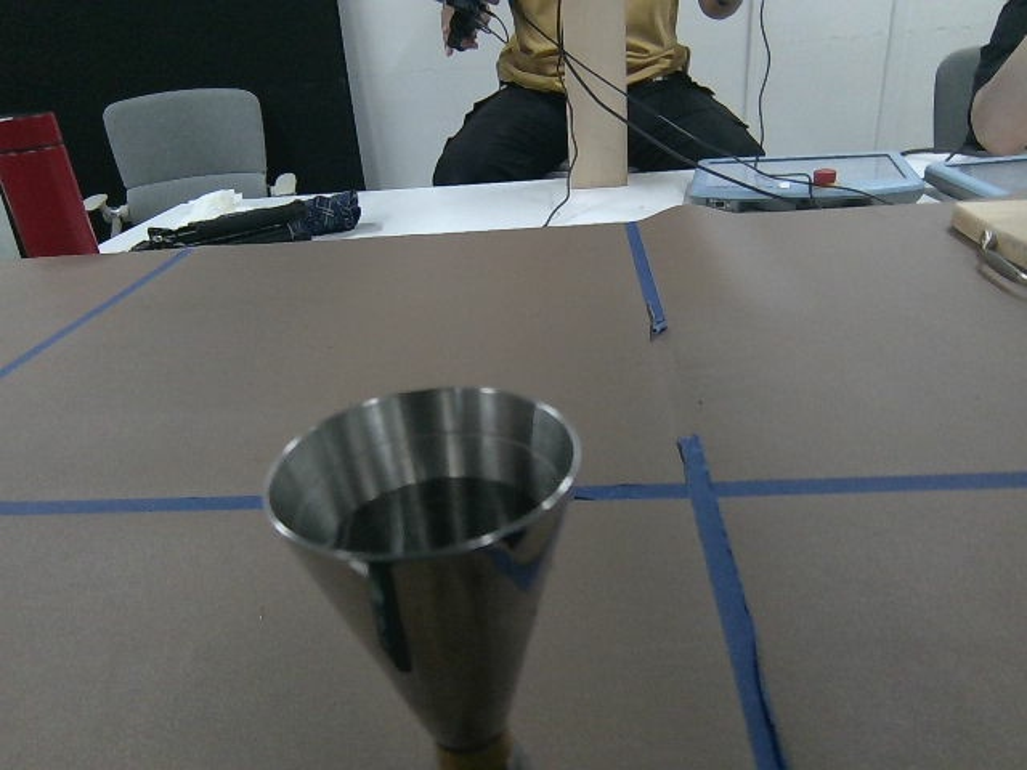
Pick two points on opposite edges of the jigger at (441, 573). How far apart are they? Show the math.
True span ≈ 3.8 cm
Edges: (289, 543), (539, 593)
Apparent span = √((539 - 289)² + (593 - 543)²) = 255 px
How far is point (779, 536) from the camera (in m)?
0.27
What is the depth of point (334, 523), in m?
0.13
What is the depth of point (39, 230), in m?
0.72
